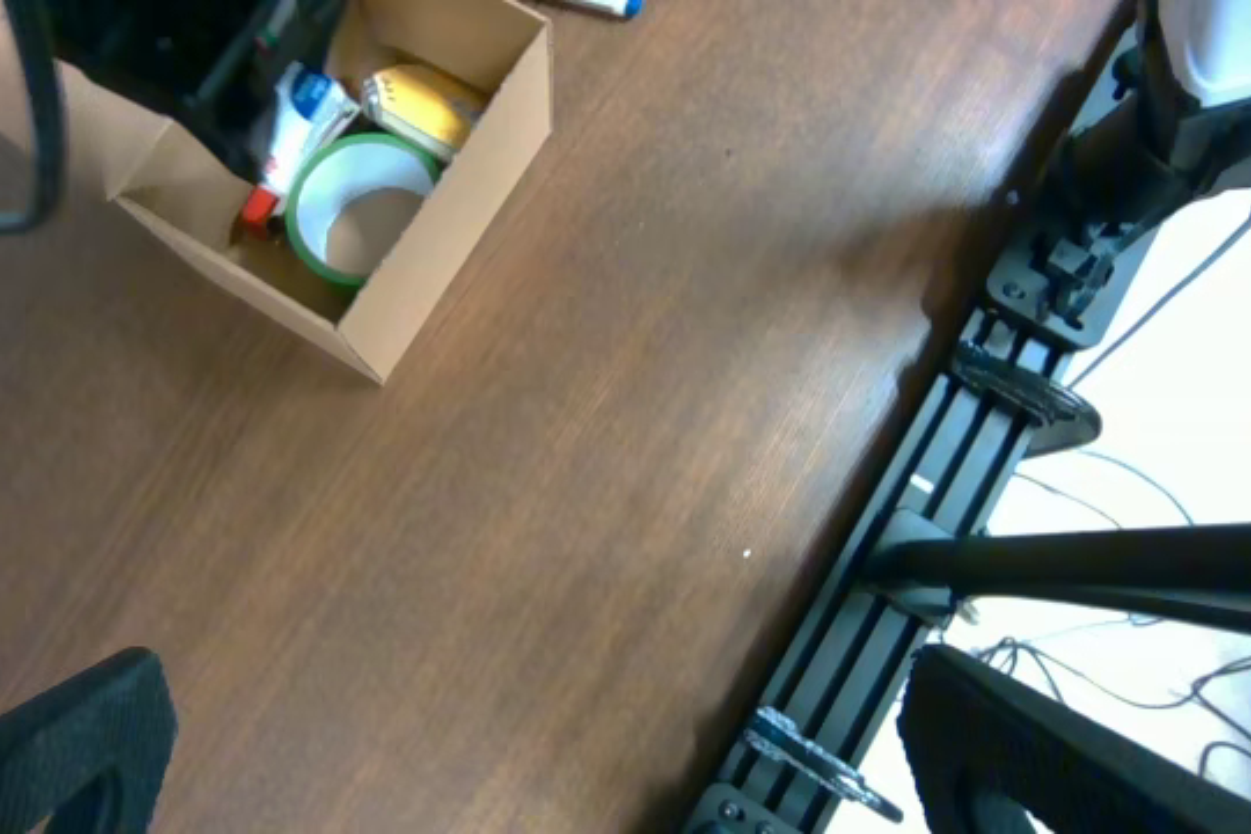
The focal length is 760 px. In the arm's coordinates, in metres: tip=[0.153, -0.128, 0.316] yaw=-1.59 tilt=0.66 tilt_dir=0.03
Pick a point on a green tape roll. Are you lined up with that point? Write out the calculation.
Green tape roll: pixel (371, 163)
Where the gripper would land if it went straight down: (559, 599)
Offset right in the picture: about -0.109 m
Offset up in the picture: about 0.241 m
Picture right, in the arm's axes = (cos(yaw), sin(yaw)) = (cos(-1.59), sin(-1.59)) = (-0.019, -1.000)
Picture up, in the arm's axes = (-sin(yaw), cos(yaw)) = (1.000, -0.019)
Move = offset right * picture right + offset up * picture up = -0.109 * (-0.019, -1.000) + 0.241 * (1.000, -0.019) = (0.243, 0.104) m
New position = tip + move = (0.153, -0.128) + (0.243, 0.104) = (0.396, -0.024) m
Distance to move = sqrt(0.243^2 + 0.104^2) = 0.264 m
Lined up (within 0.02 m)? 0.264 >= 0.02, so no
